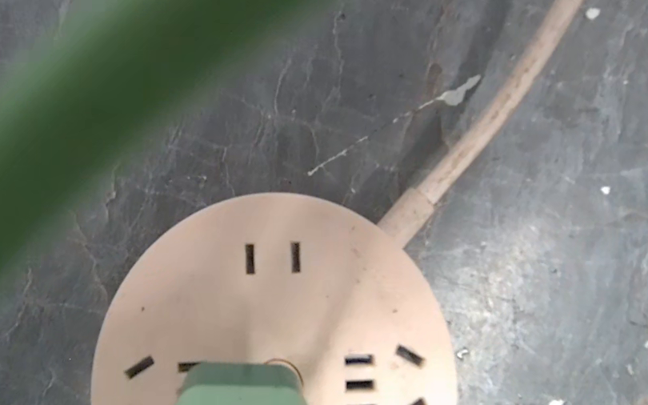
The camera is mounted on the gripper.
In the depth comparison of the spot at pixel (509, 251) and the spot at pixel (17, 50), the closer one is the spot at pixel (17, 50).
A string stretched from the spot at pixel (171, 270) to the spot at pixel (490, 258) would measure 0.109 m.
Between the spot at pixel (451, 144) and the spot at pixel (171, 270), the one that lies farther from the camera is the spot at pixel (451, 144).
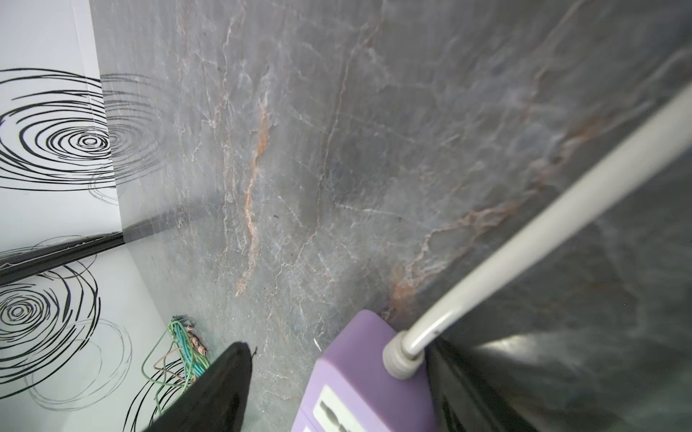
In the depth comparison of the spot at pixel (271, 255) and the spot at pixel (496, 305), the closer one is the spot at pixel (496, 305).
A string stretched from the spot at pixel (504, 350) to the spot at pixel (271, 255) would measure 0.129 m.
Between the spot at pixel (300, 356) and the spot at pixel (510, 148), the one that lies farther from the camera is the spot at pixel (300, 356).
